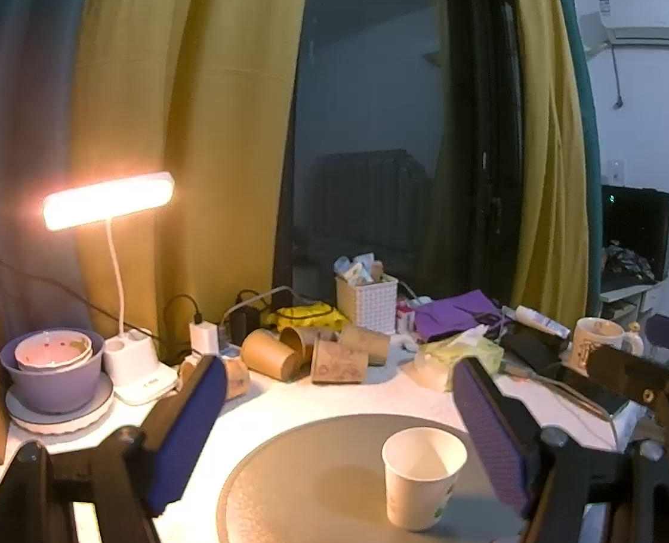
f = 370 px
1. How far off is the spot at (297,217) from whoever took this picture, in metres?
around 0.803 metres
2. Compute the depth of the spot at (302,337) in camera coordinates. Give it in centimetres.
around 59.0 centimetres
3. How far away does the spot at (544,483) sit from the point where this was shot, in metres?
around 0.063 metres
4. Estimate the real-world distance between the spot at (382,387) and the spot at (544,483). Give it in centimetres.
around 50.1 centimetres
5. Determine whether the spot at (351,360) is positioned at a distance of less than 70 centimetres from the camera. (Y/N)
Y
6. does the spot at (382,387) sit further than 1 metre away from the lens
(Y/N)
N
